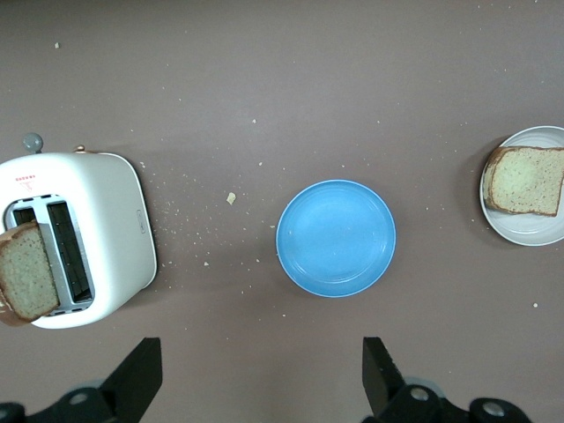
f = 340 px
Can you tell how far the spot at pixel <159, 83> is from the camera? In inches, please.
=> 21.5 inches
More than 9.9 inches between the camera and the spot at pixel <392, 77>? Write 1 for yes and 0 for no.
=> 1
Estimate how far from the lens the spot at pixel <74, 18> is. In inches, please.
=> 20.9 inches
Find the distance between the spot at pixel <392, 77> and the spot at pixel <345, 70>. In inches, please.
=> 3.1 inches
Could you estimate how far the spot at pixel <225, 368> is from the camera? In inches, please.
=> 24.2 inches
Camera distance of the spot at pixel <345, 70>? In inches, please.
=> 21.6 inches
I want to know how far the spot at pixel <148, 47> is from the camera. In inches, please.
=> 21.2 inches
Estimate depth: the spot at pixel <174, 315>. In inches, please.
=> 23.6 inches
